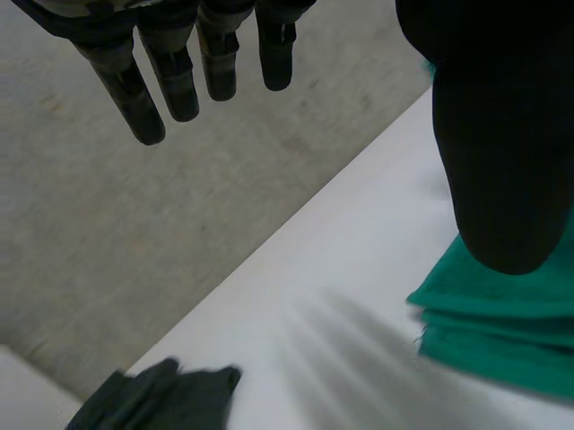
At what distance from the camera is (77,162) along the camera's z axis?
0.575 metres

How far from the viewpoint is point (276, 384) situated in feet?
1.049

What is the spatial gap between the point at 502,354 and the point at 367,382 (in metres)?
0.094

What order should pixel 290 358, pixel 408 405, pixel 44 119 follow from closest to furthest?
pixel 408 405 → pixel 290 358 → pixel 44 119

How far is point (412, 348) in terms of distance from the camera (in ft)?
0.834

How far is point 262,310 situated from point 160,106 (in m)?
0.397

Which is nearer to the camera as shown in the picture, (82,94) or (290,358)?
(290,358)

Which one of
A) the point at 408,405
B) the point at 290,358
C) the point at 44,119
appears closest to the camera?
the point at 408,405

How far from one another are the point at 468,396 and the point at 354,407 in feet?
0.259

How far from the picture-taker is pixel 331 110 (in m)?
0.711

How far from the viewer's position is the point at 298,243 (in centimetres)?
56.1

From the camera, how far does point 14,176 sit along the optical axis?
54.9 cm

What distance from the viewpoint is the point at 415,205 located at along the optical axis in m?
0.407

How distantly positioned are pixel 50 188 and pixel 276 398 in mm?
502

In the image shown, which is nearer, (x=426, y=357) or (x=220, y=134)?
(x=426, y=357)

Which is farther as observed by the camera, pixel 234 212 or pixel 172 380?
pixel 234 212

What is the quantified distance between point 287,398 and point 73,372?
497mm

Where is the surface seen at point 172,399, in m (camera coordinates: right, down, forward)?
(-0.124, 0.196, 0.377)

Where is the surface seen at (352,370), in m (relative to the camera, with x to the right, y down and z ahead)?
(0.051, 0.120, 0.275)

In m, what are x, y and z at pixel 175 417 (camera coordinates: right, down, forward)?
(-0.111, 0.196, 0.344)

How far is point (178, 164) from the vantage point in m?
0.626

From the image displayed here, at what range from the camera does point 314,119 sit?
2.301 feet

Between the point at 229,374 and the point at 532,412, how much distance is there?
0.854ft
